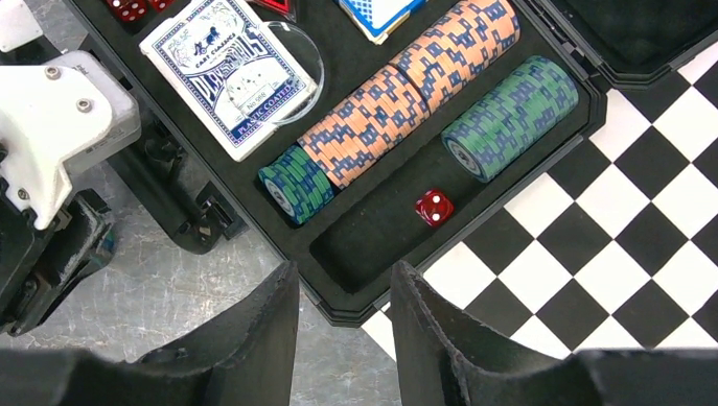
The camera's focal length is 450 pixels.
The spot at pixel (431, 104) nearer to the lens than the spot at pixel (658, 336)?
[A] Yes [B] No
[A]

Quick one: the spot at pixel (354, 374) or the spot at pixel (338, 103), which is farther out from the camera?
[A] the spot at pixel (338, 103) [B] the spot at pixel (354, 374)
[B]

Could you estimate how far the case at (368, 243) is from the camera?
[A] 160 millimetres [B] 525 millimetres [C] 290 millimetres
[C]

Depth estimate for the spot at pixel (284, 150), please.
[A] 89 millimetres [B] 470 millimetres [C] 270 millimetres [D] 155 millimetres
[C]

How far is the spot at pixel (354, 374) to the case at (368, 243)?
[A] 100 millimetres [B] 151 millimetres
[A]

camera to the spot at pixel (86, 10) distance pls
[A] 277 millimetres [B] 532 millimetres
[A]

